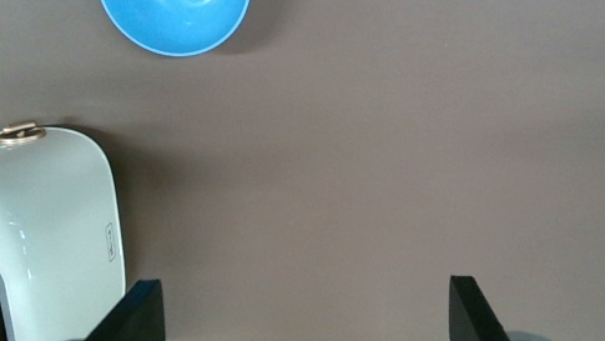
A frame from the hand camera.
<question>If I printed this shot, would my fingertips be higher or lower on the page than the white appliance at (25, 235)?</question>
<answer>lower</answer>
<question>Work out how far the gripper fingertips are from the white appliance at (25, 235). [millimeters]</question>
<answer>317 millimetres</answer>
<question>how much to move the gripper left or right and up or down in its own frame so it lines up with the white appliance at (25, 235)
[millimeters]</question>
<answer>left: 235 millimetres and down: 58 millimetres</answer>
